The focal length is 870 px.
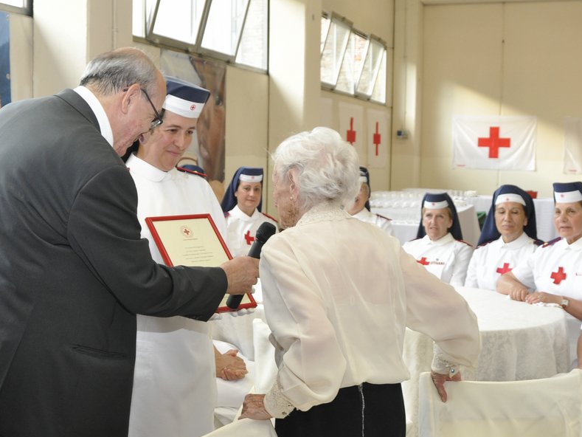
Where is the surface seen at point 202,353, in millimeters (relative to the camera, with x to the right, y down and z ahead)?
(-317, 485, 3085)

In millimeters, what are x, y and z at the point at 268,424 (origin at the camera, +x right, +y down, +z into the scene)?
(-56, 497, 2099)

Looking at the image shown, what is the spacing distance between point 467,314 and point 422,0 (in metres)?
14.6

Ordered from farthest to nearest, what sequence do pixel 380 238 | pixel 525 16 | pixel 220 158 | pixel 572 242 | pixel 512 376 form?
pixel 525 16
pixel 220 158
pixel 572 242
pixel 512 376
pixel 380 238

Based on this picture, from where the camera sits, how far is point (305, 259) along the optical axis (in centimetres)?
220

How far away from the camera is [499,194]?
5.60 m

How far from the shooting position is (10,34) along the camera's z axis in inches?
217

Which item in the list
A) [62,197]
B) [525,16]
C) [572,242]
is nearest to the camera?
[62,197]

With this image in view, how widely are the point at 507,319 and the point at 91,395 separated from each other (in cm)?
265

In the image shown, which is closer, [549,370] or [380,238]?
[380,238]

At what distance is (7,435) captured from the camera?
194 centimetres

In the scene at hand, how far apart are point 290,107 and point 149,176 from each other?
683 cm

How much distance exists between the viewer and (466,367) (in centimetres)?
250

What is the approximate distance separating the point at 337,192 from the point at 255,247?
30.3 inches

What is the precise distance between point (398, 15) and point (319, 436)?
1443 centimetres

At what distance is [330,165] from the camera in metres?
2.30

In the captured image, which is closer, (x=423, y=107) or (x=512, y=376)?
(x=512, y=376)

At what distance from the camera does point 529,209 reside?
218 inches

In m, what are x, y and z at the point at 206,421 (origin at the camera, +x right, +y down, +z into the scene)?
(-0.31, 0.73, 3.10)

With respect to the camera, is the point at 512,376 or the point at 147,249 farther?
the point at 512,376

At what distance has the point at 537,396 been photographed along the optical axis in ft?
8.51

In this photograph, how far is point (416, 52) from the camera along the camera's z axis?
16.1 metres

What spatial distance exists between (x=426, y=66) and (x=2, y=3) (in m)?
11.9
